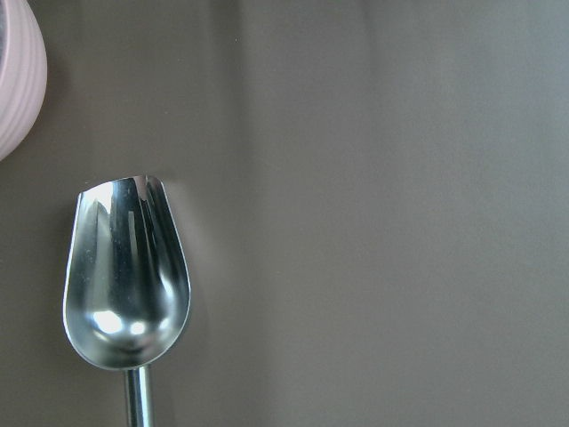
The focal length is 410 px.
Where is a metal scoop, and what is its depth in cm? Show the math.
Location: (127, 284)
Edges: (64, 293), (188, 306)
Size in the image = √((188 − 64)² + (306 − 293)²) = 125 px
Physical size ≈ 9.7 cm
Distance = focal length × physical size / size in the image = 410 × 9.7 / 125 = 31.8 cm
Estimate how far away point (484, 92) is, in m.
0.328
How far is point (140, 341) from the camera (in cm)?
31.0
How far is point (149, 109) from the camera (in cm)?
34.4
